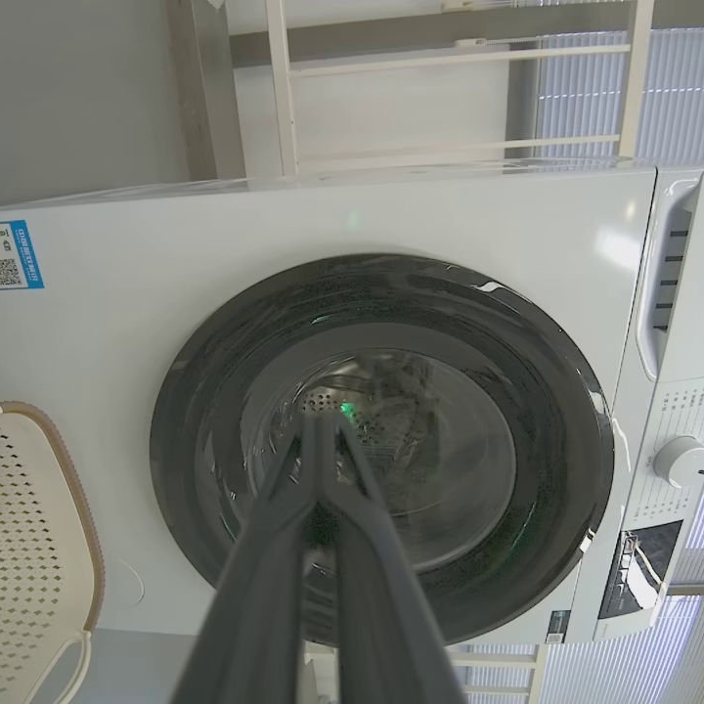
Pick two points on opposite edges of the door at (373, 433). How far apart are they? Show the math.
Physical span ≈ 42.7 cm
Opposite edges: (162, 384), (607, 488)
Span in pixels = √((607 - 162)² + (488 - 384)²) = 457 px
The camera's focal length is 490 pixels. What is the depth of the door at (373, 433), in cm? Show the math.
Depth = focal length × physical span / span in pixels = 490 × 42.7 / 457 = 45.8 cm
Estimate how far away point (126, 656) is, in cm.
83.6
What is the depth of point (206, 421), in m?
0.472
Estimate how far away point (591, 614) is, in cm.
58.0
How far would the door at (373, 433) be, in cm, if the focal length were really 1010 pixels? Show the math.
Depth = focal length × physical span / span in pixels = 1010 × 42.7 / 457 = 94.4 cm
